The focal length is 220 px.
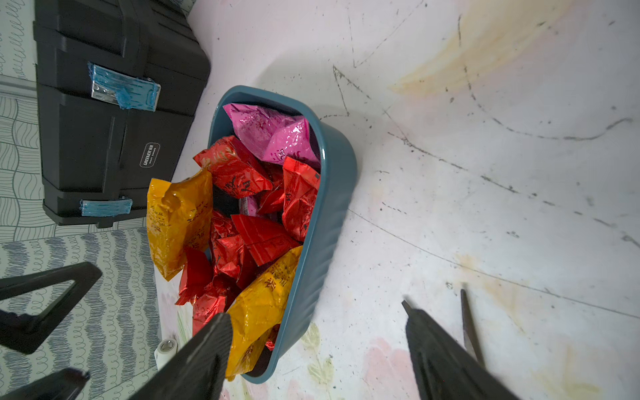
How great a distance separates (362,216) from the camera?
0.669 ft

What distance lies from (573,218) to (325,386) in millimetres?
248

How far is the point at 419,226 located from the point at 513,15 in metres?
0.136

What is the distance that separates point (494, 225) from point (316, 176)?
12.7cm

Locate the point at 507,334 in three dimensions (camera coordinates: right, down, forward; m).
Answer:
(0.122, 0.082, 0.142)

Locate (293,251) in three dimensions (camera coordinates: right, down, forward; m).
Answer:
(-0.020, 0.046, 0.200)

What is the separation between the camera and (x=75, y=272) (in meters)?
0.187

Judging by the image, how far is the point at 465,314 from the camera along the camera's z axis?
15.4cm

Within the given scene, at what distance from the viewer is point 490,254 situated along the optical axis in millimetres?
147

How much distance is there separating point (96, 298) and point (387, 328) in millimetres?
706

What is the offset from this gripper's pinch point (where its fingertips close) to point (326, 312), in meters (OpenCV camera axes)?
(0.010, 0.062, 0.138)

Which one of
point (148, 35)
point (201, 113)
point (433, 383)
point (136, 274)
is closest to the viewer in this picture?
point (433, 383)

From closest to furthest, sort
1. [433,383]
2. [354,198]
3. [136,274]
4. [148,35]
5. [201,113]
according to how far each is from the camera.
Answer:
[433,383] < [354,198] < [148,35] < [201,113] < [136,274]

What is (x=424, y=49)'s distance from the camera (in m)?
0.168

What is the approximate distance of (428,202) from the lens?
169 millimetres

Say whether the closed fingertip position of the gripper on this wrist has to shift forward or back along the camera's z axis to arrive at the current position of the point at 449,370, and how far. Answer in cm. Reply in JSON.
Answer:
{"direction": "back", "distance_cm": 2.6}

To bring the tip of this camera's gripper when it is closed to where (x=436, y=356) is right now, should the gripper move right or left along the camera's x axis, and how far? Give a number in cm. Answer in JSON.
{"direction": "right", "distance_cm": 4.0}

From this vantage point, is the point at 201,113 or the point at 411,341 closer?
the point at 411,341

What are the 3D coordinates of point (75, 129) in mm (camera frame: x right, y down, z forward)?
(-343, -88, 317)

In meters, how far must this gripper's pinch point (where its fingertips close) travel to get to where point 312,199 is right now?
0.111

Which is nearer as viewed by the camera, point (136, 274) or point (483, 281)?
point (483, 281)

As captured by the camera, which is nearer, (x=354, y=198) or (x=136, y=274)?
(x=354, y=198)

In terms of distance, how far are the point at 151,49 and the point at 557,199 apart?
0.441 meters

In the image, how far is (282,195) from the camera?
213mm

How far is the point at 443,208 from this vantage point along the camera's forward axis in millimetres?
162

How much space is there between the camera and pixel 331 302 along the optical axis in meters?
0.229

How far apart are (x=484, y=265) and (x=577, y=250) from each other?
0.143 ft
